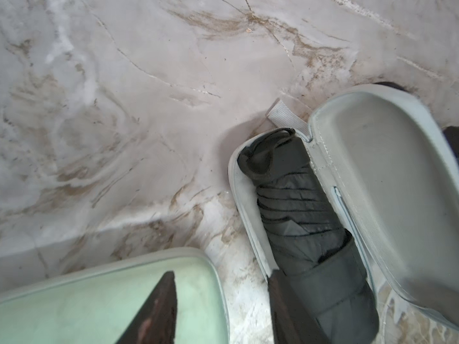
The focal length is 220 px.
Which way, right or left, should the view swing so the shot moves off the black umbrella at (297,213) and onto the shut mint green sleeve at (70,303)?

left

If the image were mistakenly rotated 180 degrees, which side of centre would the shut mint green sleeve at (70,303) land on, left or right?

right

